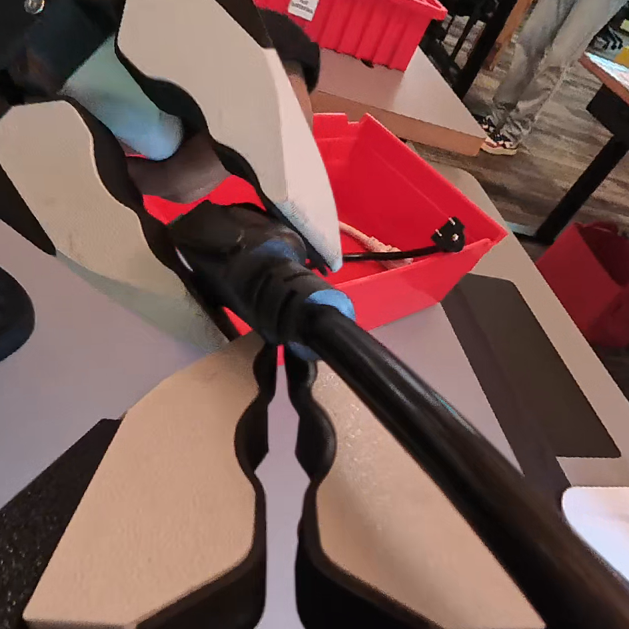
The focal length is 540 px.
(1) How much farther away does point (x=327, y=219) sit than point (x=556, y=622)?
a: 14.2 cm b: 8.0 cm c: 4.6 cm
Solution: b
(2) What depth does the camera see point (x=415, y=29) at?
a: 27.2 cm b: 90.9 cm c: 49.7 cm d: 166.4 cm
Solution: b
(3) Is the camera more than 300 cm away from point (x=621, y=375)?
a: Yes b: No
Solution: b
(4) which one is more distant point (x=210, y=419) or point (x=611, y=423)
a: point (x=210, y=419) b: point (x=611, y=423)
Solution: b
